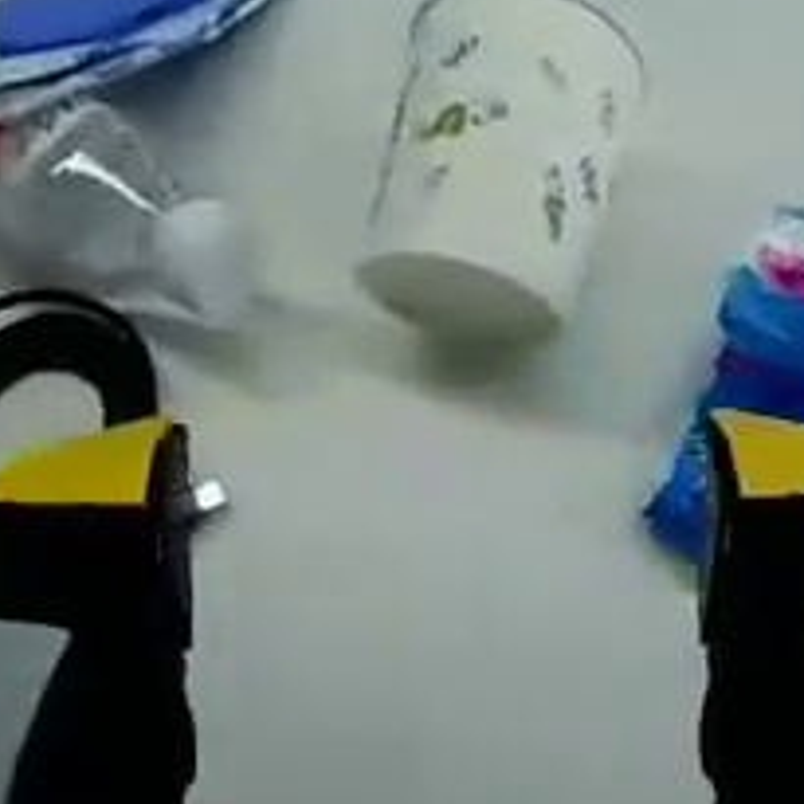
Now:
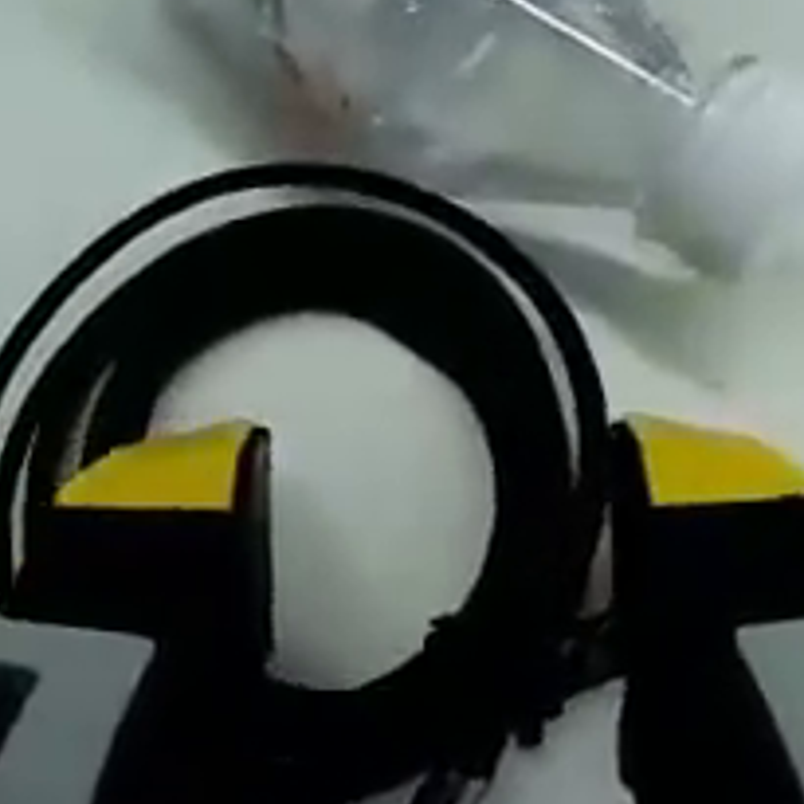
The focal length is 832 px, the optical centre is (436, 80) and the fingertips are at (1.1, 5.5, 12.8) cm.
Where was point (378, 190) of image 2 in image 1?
[60, 299]
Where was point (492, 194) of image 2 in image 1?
[116, 290]
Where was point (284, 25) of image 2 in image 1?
[8, 213]
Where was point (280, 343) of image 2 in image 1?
[22, 391]
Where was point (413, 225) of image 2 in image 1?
[77, 316]
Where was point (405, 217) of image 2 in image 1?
[73, 312]
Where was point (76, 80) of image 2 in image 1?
out of view
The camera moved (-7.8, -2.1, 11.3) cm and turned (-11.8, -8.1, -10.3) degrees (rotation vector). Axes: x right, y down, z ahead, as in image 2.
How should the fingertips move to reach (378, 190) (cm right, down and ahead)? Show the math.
Same point in image 1: (60, 299)
Lens distortion: too large to triangulate
Depth ≈ 14.3 cm
Right of the camera = (x - centre x) × depth / focal length = (378 - 436) × 14.3 / 832 = -1.0 cm
Down from the camera = (y - centre y) × depth / focal length = (190 - 80) × 14.3 / 832 = 1.9 cm
From the fingertips = (right, down, depth) - fingertips = (-1.0, 1.9, 14.3) - (1.1, 5.5, 12.8) = (-2.1, -3.6, 1.5) cm
Between the fingers? no
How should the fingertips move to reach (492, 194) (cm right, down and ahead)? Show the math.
Same point in image 1: (116, 290)
Lens distortion: too large to triangulate
Depth ≈ 13.8 cm
Right of the camera = (x - centre x) × depth / focal length = (492 - 436) × 13.8 / 832 = 0.9 cm
Down from the camera = (y - centre y) × depth / focal length = (194 - 80) × 13.8 / 832 = 1.9 cm
From the fingertips = (right, down, depth) - fingertips = (0.9, 1.9, 13.8) - (1.1, 5.5, 12.8) = (-0.2, -3.6, 1.0) cm
Between the fingers? no
